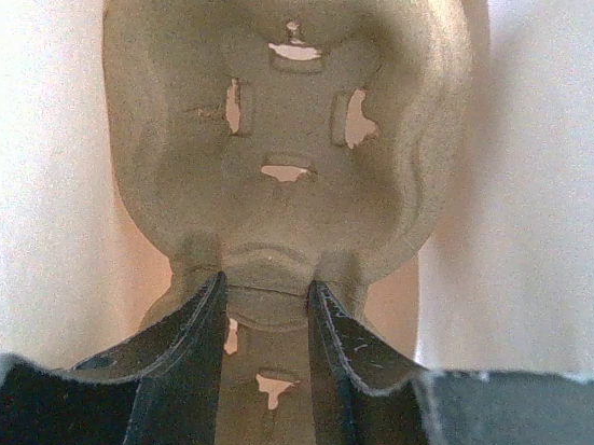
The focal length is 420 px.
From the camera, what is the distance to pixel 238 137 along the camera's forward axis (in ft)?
0.50

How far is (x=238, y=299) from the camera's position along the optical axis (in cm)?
14.6

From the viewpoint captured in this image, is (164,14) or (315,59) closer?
(164,14)

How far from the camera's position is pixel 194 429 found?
0.08m

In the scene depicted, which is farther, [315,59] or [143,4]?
[315,59]

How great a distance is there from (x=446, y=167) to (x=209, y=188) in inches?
3.14

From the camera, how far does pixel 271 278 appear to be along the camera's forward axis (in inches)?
5.58

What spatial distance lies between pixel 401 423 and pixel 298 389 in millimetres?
139

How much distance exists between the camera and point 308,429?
16.0 centimetres

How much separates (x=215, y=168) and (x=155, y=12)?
54 mm

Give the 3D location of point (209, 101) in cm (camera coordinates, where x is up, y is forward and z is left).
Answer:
(4.0, 14.0, 2.9)

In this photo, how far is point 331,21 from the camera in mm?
121

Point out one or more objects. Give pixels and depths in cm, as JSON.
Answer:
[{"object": "moulded pulp cup carrier", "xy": [290, 137], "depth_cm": 15.1}]

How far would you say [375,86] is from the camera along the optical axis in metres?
0.14

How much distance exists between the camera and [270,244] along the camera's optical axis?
141mm

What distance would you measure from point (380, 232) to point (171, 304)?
0.256ft

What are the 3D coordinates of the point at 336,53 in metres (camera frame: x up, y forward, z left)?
(0.054, 0.137, -0.013)

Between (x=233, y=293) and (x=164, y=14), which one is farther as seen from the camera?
(x=233, y=293)
